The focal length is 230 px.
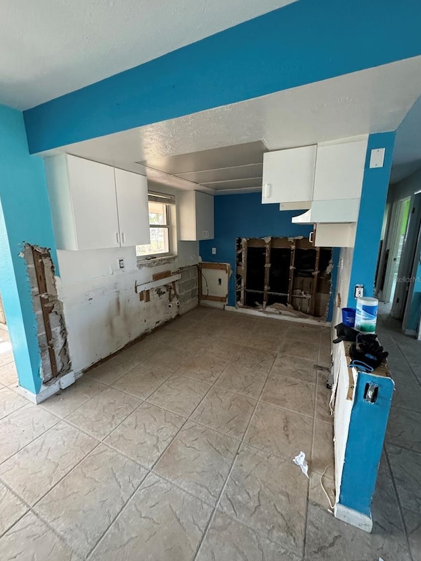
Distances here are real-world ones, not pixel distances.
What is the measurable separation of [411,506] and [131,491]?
170cm

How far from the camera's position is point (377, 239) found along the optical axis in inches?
63.5

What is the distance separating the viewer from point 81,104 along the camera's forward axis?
62.7 inches

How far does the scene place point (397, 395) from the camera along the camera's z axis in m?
2.27

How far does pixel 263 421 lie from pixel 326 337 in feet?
6.67

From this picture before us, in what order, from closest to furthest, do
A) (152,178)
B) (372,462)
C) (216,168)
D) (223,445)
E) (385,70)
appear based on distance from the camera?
(385,70), (372,462), (223,445), (216,168), (152,178)

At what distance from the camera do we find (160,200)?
362cm

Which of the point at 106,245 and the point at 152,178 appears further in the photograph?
the point at 152,178

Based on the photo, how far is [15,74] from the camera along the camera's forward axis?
1.43 metres

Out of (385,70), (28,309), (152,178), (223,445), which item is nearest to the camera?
(385,70)

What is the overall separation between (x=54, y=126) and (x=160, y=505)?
2.73 meters

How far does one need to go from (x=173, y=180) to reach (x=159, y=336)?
233 centimetres

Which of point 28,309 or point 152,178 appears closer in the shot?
point 28,309

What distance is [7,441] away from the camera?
1.81 metres

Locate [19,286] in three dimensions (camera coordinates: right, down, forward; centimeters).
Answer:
(-168, 5, 202)

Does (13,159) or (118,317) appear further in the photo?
(118,317)

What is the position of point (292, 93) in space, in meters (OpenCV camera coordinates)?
(0.38, -0.87, 1.07)

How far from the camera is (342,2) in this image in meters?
0.90

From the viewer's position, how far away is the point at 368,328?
1429mm

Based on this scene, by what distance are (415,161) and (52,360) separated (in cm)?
532

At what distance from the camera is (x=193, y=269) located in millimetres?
4713

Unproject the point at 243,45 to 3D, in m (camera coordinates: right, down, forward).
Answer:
(0.16, -1.12, 1.08)

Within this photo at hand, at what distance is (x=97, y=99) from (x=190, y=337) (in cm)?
293
